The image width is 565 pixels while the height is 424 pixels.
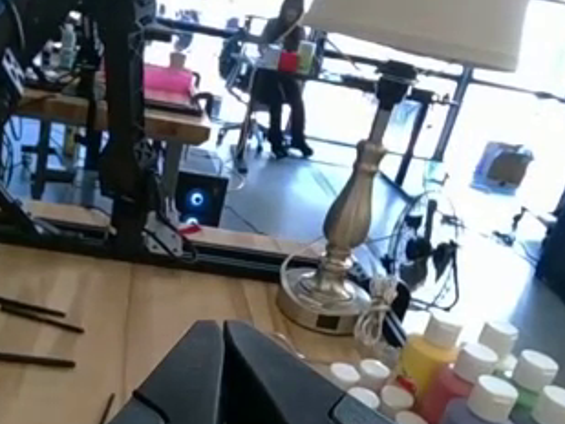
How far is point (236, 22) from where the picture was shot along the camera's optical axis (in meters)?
4.274

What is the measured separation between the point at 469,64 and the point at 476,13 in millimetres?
51

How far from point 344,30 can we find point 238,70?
3.772m

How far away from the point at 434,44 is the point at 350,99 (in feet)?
14.082

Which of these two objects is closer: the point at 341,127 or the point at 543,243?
the point at 543,243

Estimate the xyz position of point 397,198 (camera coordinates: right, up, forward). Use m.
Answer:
(0.771, 0.088, 4.340)

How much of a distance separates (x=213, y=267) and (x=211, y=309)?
11.4 cm

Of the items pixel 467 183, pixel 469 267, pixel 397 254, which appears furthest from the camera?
pixel 467 183

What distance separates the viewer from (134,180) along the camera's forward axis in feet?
2.628

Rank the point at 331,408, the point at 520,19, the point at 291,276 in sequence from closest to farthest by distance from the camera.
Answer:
1. the point at 331,408
2. the point at 520,19
3. the point at 291,276

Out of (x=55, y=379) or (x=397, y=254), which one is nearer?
(x=55, y=379)

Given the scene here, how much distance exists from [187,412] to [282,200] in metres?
3.789

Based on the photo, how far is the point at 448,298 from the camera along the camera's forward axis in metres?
3.210

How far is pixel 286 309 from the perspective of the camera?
2.665ft

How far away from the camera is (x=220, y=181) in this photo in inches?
100.50

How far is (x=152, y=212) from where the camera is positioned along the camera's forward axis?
0.892 m

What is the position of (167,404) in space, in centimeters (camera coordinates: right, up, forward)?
(-1.4, -2.3, 6.9)

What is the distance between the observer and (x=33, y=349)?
0.592 meters

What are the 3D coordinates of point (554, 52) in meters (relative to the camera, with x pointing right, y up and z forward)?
(1.848, 1.097, 4.579)

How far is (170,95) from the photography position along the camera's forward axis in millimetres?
2019

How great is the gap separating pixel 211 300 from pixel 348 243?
0.197 meters

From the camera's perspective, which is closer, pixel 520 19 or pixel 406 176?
pixel 520 19

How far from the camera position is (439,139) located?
197.75 inches
